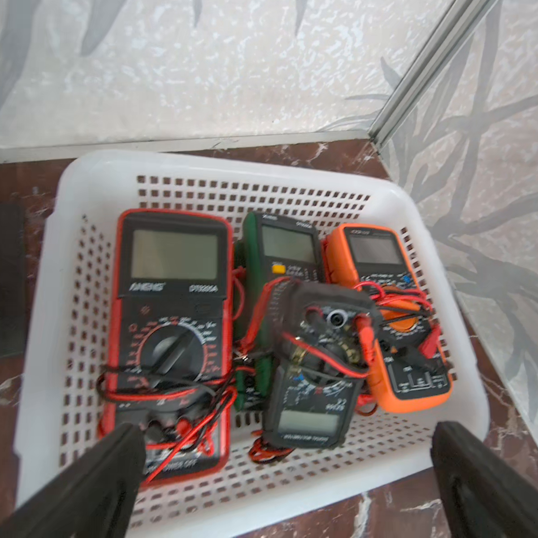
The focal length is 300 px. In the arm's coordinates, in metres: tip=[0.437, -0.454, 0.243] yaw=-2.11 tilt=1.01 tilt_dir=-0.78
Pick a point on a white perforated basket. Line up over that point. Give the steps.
White perforated basket: at (278, 480)
Where the gripper would land: (215, 440)
Offset right in the image ~ 0.043 m
Offset up in the image ~ -0.023 m
Image right, in the arm's axes = (cos(yaw), sin(yaw)) = (cos(-2.11), sin(-2.11)) = (-0.513, -0.858)
Image up, in the arm's axes = (-sin(yaw), cos(yaw)) = (0.858, -0.513)
Move = offset right * image right + offset up * image up = 0.043 * (-0.513, -0.858) + (-0.023) * (0.858, -0.513) = (-0.042, -0.025) m
Target = tip + move = (0.437, -0.454) + (-0.042, -0.025) = (0.395, -0.479) m
Distance to move = sqrt((-0.042)**2 + (-0.025)**2) = 0.049 m
Lined up already (within 0.02 m)? 0.049 >= 0.02, so no
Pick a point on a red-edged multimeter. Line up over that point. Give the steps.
Red-edged multimeter: at (170, 325)
Where the gripper would land: (215, 440)
Offset right in the image ~ -0.044 m
Offset up in the image ~ 0.070 m
Image right, in the arm's axes = (cos(yaw), sin(yaw)) = (cos(-2.11), sin(-2.11)) = (-0.513, -0.858)
Image up, in the arm's axes = (-sin(yaw), cos(yaw)) = (0.858, -0.513)
Move = offset right * image right + offset up * image up = -0.044 * (-0.513, -0.858) + 0.070 * (0.858, -0.513) = (0.083, 0.002) m
Target = tip + move = (0.437, -0.454) + (0.083, 0.002) = (0.520, -0.452) m
Distance to move = sqrt(0.083**2 + 0.002**2) = 0.083 m
Lined up already (within 0.02 m)? 0.083 >= 0.02, so no
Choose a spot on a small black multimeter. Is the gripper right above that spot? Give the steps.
Small black multimeter: at (313, 372)
Where the gripper would land: (215, 440)
Offset right in the image ~ 0.051 m
Offset up in the image ~ 0.037 m
Image right, in the arm's axes = (cos(yaw), sin(yaw)) = (cos(-2.11), sin(-2.11)) = (-0.513, -0.858)
Image up, in the arm's axes = (-sin(yaw), cos(yaw)) = (0.858, -0.513)
Move = offset right * image right + offset up * image up = 0.051 * (-0.513, -0.858) + 0.037 * (0.858, -0.513) = (0.006, -0.063) m
Target = tip + move = (0.437, -0.454) + (0.006, -0.063) = (0.443, -0.517) m
Distance to move = sqrt(0.006**2 + (-0.063)**2) = 0.063 m
Lined up (within 0.02 m)? 0.063 >= 0.02, so no
